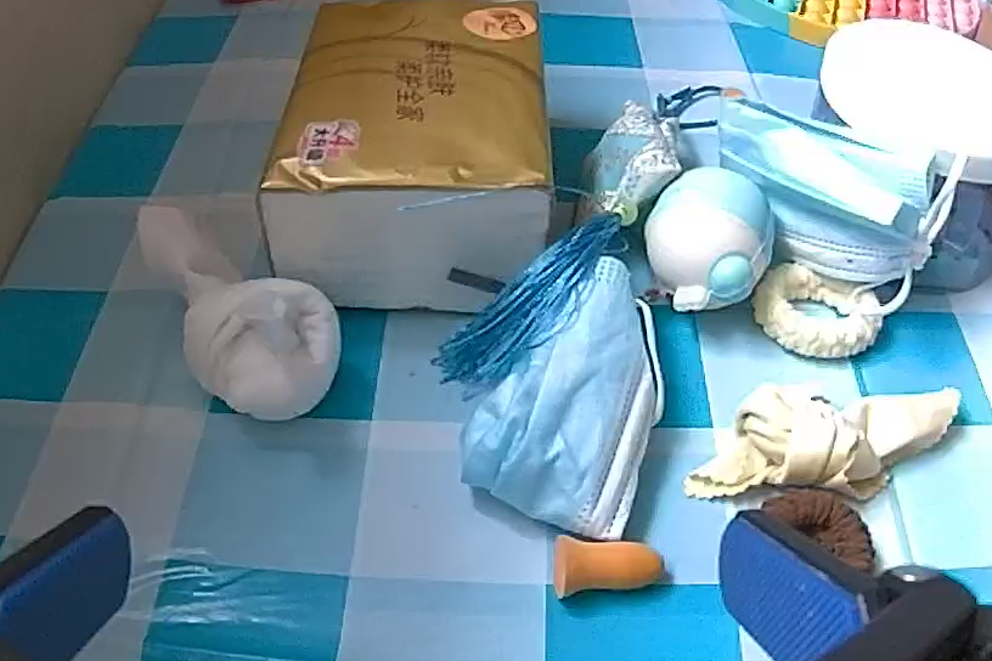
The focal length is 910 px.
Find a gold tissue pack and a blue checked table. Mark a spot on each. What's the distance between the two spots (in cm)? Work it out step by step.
Gold tissue pack: at (411, 150), depth ≈ 29.6 cm
Blue checked table: at (314, 581), depth ≈ 25.3 cm
Difference across the image ≈ 13.4 cm
Depth difference = 29.6 - 25.3 = 4.3 cm
Total distance = sqrt(difference across the image^2 + depth difference^2) = sqrt(13.4^2 + 4.3^2) = 14.1 cm
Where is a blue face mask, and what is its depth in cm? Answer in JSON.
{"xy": [565, 423], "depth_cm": 25.6}
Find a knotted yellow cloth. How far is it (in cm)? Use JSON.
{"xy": [827, 441], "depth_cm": 24.8}
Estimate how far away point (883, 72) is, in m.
0.311
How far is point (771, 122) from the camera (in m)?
0.312
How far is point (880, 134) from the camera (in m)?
0.293
